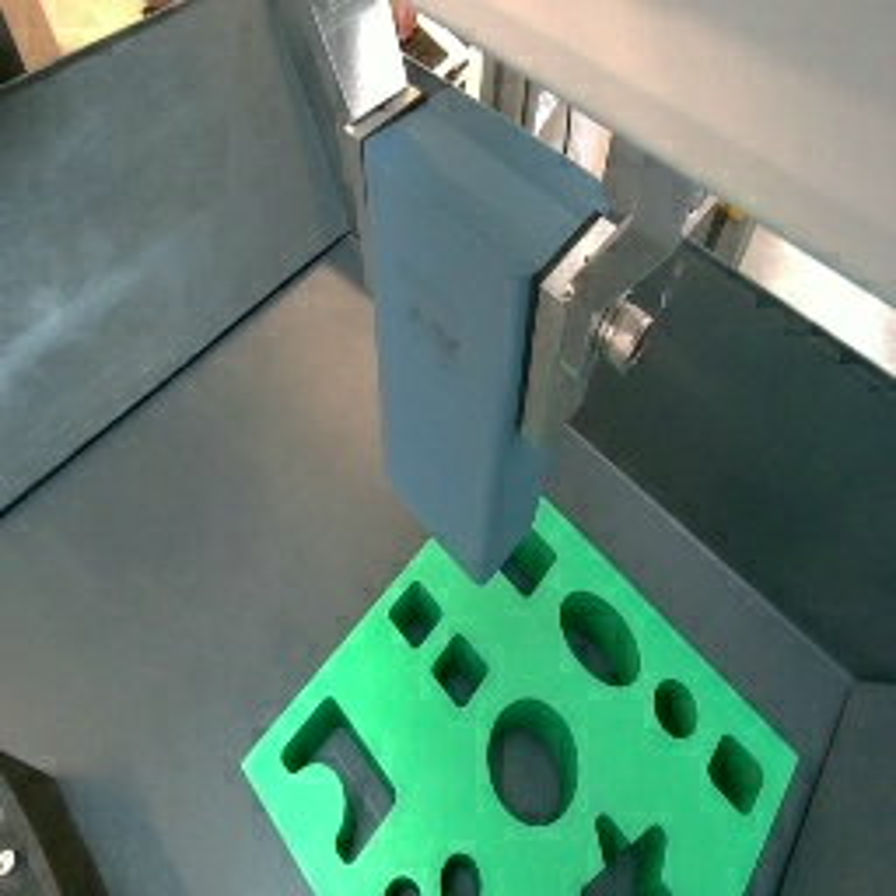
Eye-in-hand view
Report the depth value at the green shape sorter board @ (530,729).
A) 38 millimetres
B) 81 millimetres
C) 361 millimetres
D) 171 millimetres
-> C
